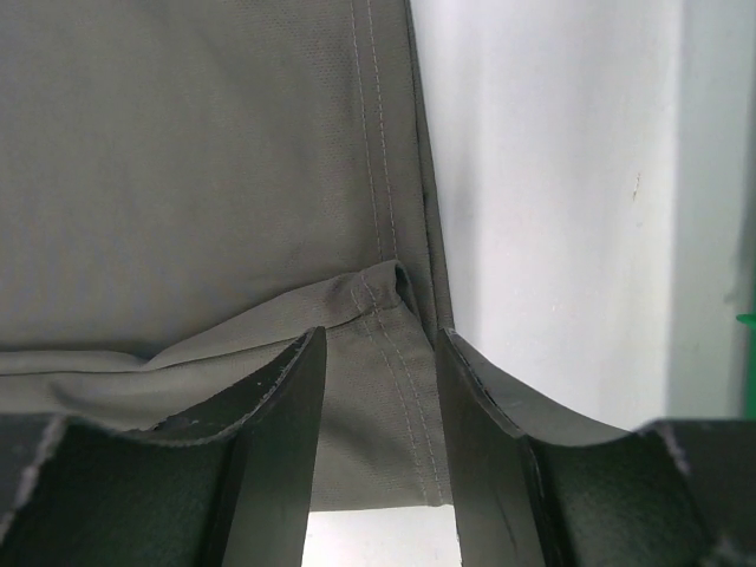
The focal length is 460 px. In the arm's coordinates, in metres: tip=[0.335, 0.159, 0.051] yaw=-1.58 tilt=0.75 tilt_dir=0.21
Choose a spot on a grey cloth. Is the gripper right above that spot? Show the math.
Grey cloth: at (216, 182)
Where the gripper would land: (395, 319)
Gap right in the image ~ -0.070 m
Gap up in the image ~ 0.052 m
Image right, in the arm's axes = (cos(yaw), sin(yaw)) = (cos(-1.58), sin(-1.58)) = (-0.009, -1.000)
Image up, in the arm's axes = (-sin(yaw), cos(yaw)) = (1.000, -0.009)
Move = gap right * image right + gap up * image up = -0.070 * (-0.009, -1.000) + 0.052 * (1.000, -0.009) = (0.053, 0.070) m
Goal = tip + move = (0.335, 0.159) + (0.053, 0.070) = (0.388, 0.229) m
Length of the move = sqrt(0.053**2 + 0.070**2) = 0.088 m
Lined up (within 0.02 m)? 0.088 >= 0.02, so no
